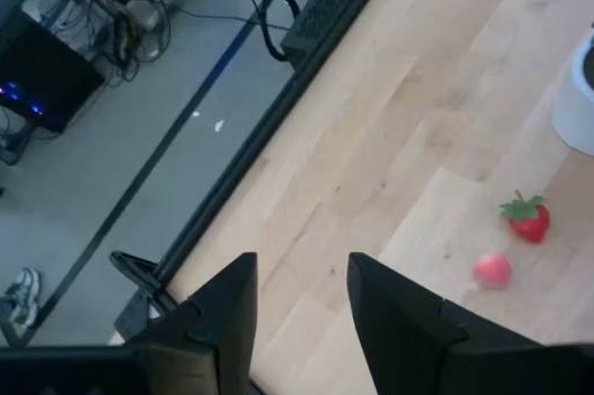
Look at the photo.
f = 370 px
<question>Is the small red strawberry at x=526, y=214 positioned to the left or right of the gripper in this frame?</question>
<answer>Right.</answer>
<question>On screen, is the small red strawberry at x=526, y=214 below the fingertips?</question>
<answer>No.</answer>
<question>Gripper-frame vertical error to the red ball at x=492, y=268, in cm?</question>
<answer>10.7 cm down.</answer>
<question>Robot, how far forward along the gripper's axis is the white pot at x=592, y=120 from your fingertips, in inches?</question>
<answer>8.7 in.</answer>
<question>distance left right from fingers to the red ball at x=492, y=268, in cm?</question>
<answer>18.5 cm to the right.</answer>
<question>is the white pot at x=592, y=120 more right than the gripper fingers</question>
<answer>Yes.</answer>
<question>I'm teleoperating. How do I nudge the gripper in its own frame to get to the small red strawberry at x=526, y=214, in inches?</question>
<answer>8.5 in to the right; 2.4 in down; 8.2 in forward.</answer>
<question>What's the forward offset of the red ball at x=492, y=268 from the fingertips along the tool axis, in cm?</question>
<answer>19.2 cm.</answer>
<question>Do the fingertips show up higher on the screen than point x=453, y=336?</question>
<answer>Yes.</answer>
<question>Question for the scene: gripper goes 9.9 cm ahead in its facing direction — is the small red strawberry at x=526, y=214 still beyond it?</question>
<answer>Yes.</answer>
